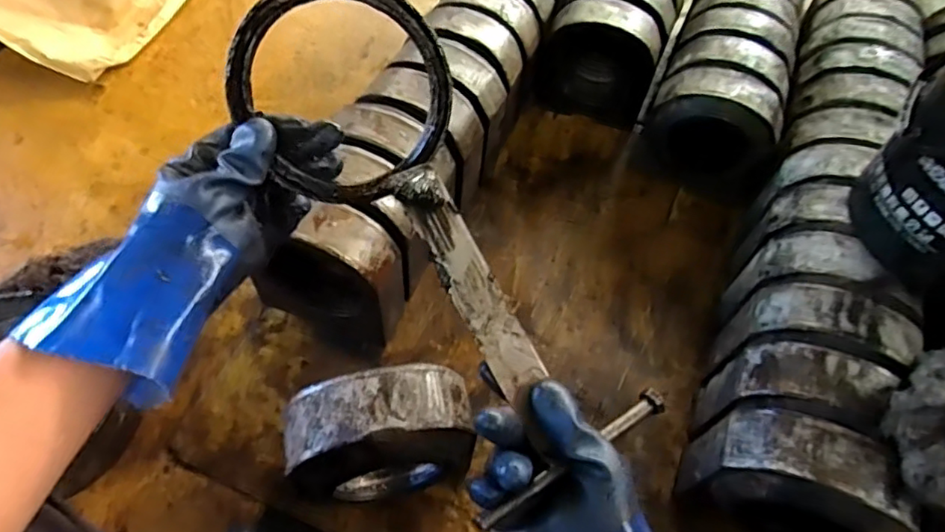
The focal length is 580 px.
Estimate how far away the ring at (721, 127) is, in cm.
109.4
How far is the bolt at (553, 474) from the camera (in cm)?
38.3
